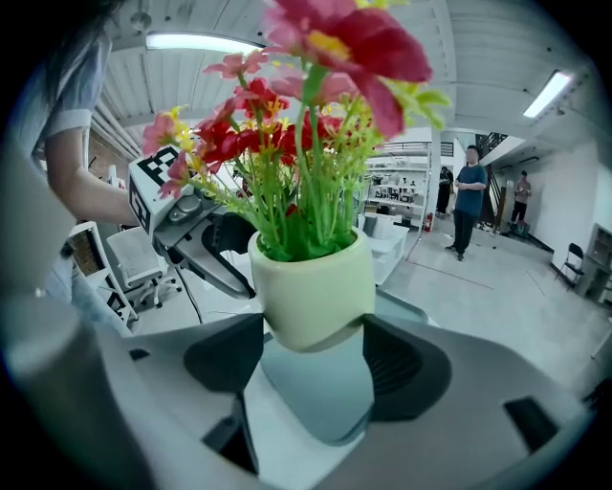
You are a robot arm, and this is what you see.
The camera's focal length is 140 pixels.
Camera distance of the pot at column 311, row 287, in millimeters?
68 millimeters or so.

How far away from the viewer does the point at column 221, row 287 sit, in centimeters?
Approximately 12.5 centimeters.

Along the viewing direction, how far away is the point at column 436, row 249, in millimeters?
I'd say 2070 millimeters.

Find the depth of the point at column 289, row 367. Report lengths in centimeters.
Around 21.7 centimeters.

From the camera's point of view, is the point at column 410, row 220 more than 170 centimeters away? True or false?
True.

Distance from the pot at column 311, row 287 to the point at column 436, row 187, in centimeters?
I'd say 391.1 centimeters.

